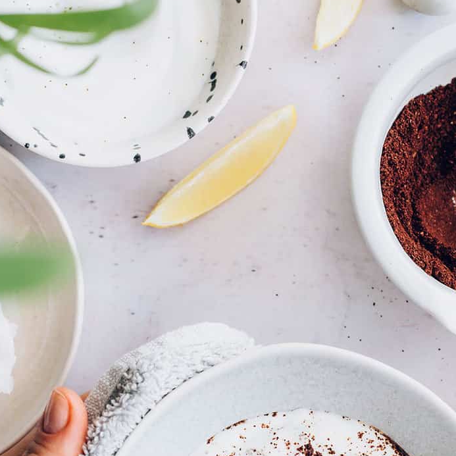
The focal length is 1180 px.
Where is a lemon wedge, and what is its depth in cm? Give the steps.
Location: (224, 172)
Opposite edges: (151, 226), (295, 115)
Size in pixels = √((295 − 151)² + (226 − 115)²) = 182 px
Real size ≈ 7.1 cm
Distance from the camera = focal length × real size / size in pixels = 1180 × 7.1 / 182 = 46.0 cm
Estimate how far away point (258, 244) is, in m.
0.478
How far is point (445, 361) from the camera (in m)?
0.483
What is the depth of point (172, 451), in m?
0.413
